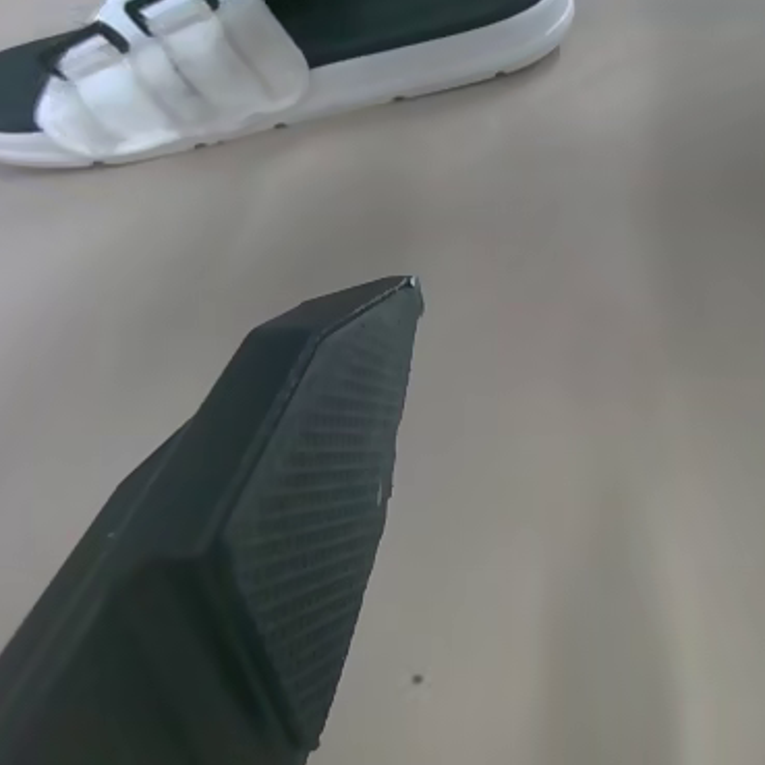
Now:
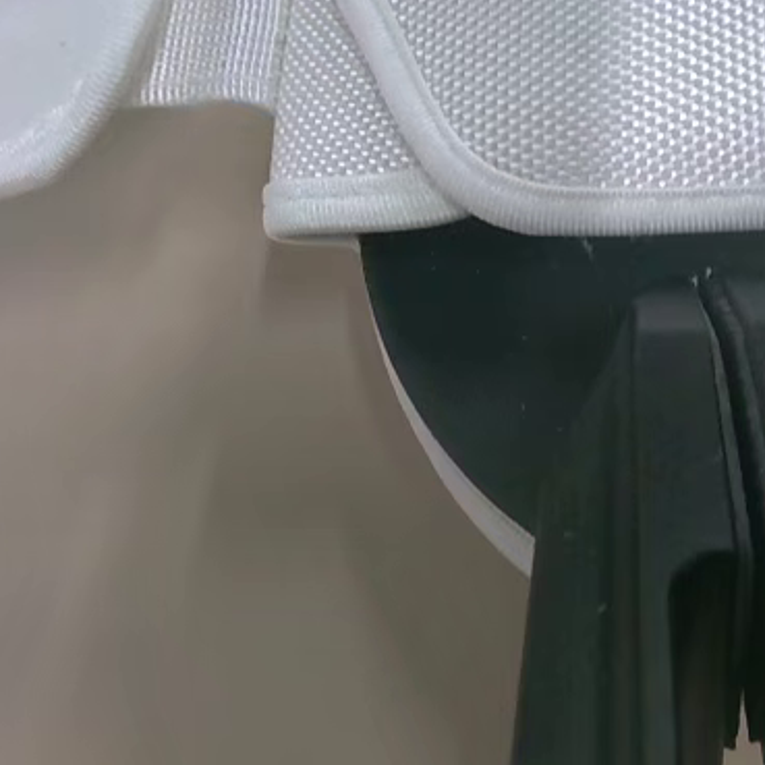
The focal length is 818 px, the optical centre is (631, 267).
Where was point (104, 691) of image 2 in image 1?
out of view
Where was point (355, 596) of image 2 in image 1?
out of view
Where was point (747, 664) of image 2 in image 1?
on the gripper
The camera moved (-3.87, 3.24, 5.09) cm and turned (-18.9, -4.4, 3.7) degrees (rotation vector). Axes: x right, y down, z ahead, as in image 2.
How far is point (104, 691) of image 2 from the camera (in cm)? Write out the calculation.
Match in image 1: out of view, so can't triangulate
Estimated depth: about 11.9 cm
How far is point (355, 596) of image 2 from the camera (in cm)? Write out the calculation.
Match in image 1: out of view, so can't triangulate
Estimated depth: about 11.6 cm
